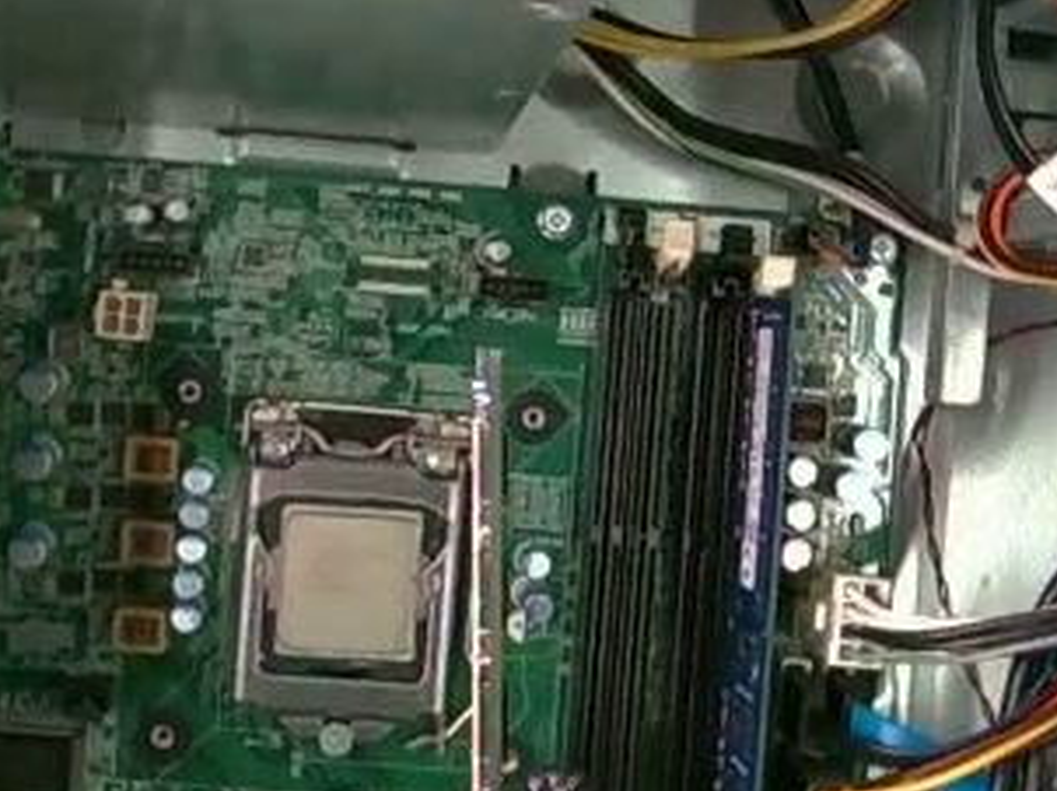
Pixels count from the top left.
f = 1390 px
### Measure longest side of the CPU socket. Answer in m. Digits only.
0.066

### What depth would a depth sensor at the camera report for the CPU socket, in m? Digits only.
0.298

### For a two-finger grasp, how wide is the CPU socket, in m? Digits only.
0.046

